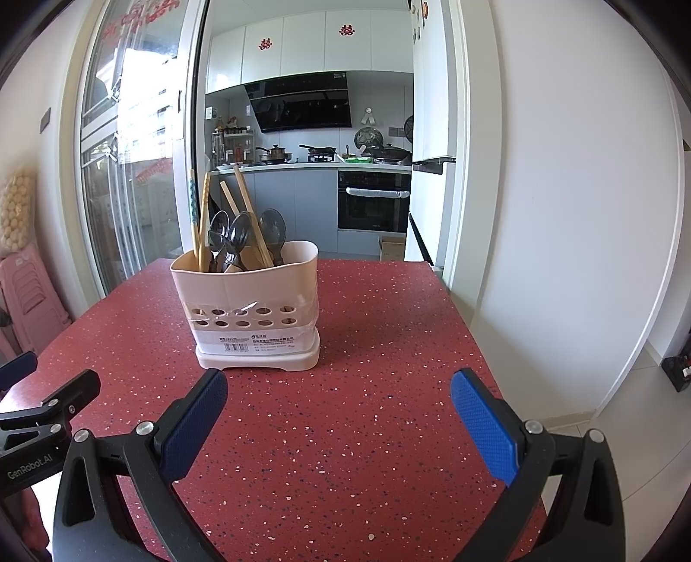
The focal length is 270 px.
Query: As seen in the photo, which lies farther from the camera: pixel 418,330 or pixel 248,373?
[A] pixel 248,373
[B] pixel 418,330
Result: [B]
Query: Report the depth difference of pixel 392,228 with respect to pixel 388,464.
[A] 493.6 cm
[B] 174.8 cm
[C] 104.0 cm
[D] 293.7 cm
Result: [B]
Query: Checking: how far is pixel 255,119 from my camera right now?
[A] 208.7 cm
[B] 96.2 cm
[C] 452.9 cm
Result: [A]
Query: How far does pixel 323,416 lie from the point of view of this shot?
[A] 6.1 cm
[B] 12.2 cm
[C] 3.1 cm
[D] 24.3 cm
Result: [D]
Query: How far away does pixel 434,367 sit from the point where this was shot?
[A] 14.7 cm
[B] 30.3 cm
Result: [B]
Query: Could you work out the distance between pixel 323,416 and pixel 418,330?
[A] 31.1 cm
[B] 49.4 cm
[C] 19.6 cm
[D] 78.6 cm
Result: [C]
